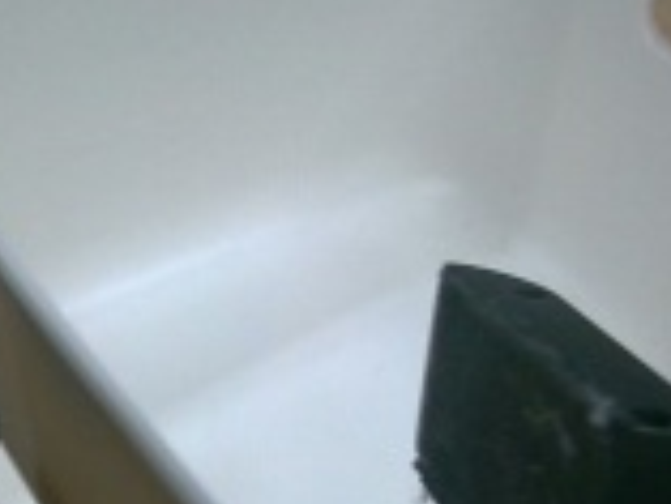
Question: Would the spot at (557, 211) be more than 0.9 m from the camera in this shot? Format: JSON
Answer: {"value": false}

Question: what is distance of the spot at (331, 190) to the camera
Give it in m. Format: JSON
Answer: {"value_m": 0.331}

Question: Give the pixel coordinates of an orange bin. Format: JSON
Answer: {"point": null}

